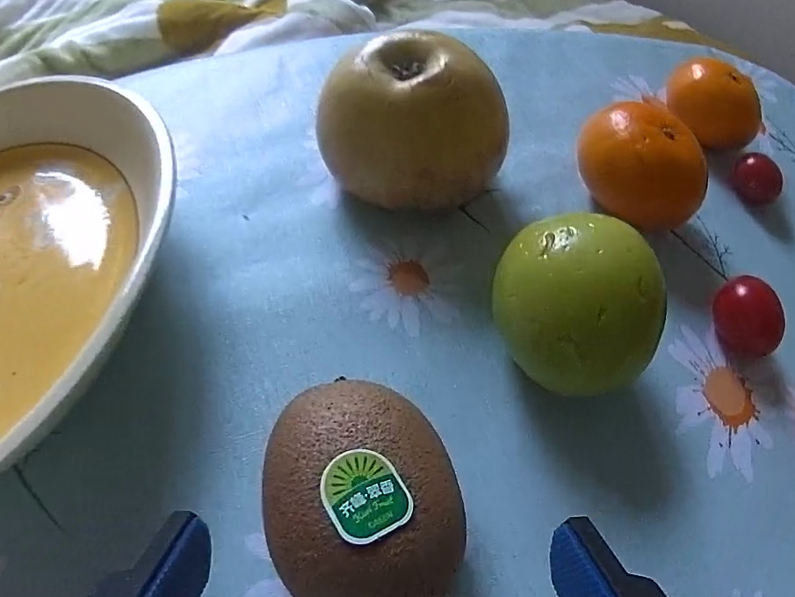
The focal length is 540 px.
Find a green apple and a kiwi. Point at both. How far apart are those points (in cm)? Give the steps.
Green apple: pixel (579, 283), depth ~ 13.5 cm
Kiwi: pixel (359, 493), depth ~ 11.6 cm
Gap in the image plane ~ 7.5 cm
Depth gap = 13.5 - 11.6 = 1.9 cm
Total distance = sqrt(gap in the image plane**2 + depth gap**2) = sqrt(7.5**2 + 1.9**2) = 7.7 cm
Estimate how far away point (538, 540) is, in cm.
15.0
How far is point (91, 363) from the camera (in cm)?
12.4
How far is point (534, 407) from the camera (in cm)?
16.9
